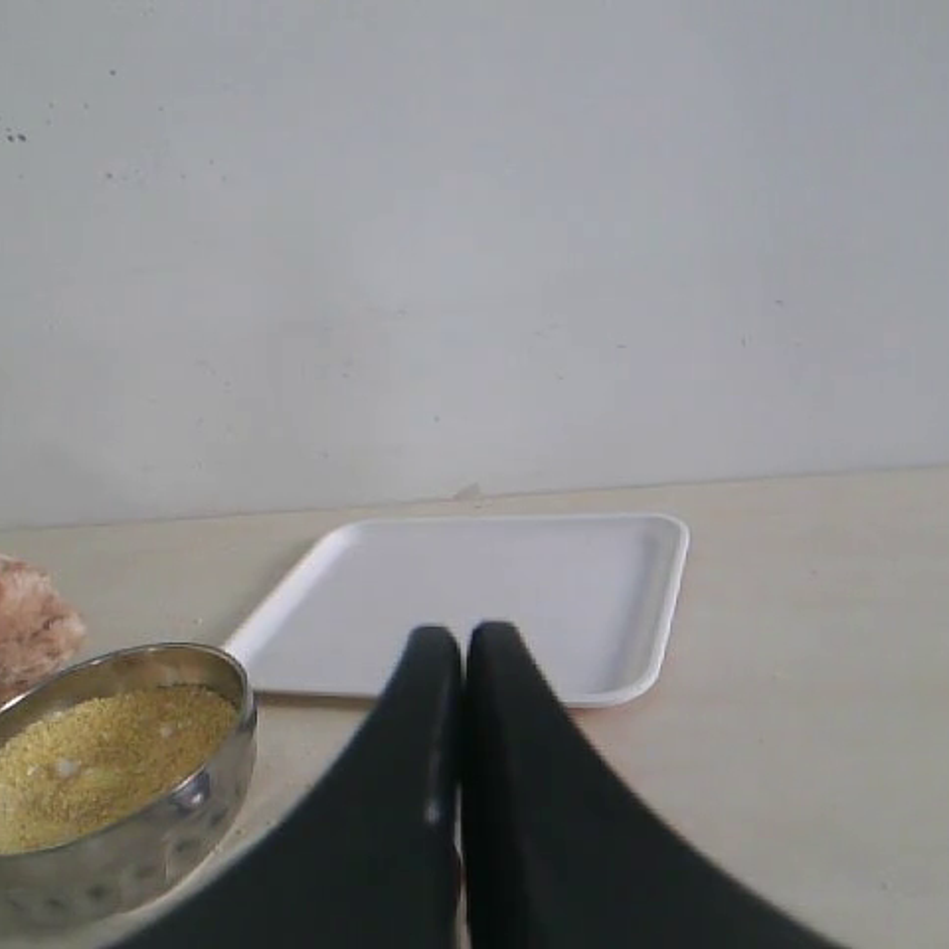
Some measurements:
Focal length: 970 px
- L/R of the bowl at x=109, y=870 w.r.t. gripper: Left
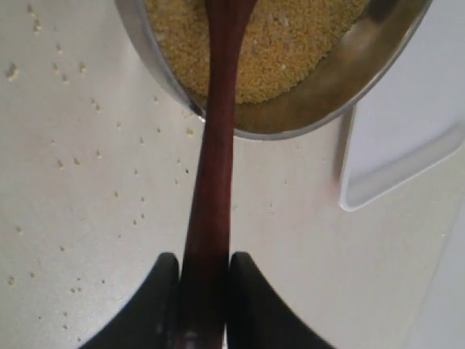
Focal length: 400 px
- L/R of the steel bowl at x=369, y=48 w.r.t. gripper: Right
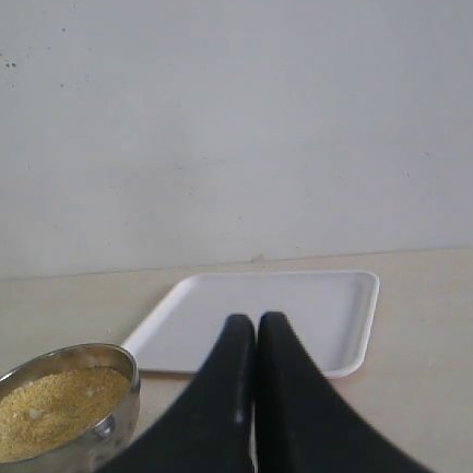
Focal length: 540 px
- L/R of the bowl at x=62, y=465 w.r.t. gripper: Left
